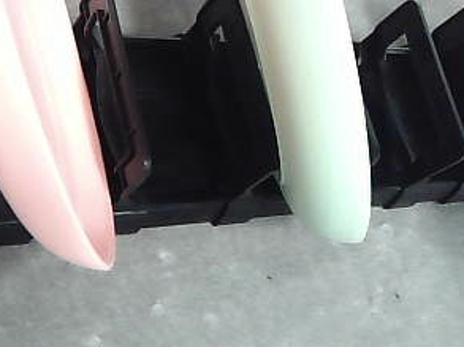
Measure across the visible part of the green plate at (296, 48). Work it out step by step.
True size ≈ 4.2 cm
Edges: (258, 67), (352, 43)
Apparent size = √((352 - 258)² + (67 - 43)²) = 97 px
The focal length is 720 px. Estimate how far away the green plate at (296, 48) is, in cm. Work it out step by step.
Depth = focal length × true size / apparent size = 720 × 4.2 / 97 = 31.2 cm
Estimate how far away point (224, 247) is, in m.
0.424
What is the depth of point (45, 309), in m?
0.366
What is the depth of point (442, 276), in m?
0.494
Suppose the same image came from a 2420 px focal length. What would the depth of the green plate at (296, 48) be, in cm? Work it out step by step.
Depth = focal length × true size / apparent size = 2420 × 4.2 / 97 = 104.8 cm
